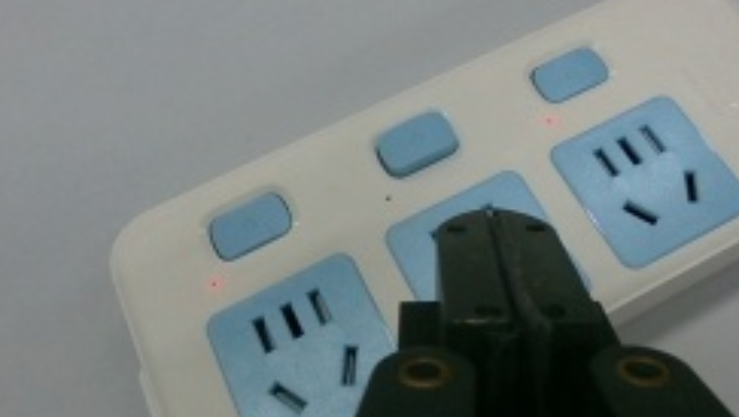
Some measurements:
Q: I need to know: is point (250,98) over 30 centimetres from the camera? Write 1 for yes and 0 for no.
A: 0
